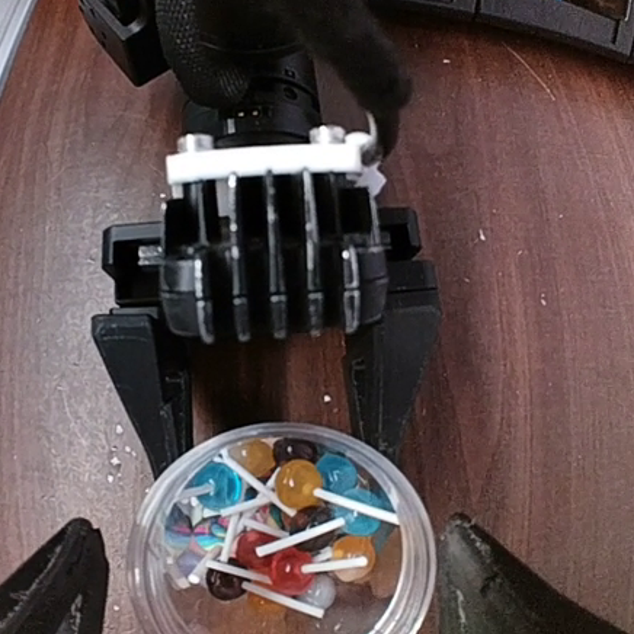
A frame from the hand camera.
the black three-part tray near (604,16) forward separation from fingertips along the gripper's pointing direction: 229 mm
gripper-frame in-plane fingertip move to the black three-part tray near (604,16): 227 mm to the right and 154 mm up
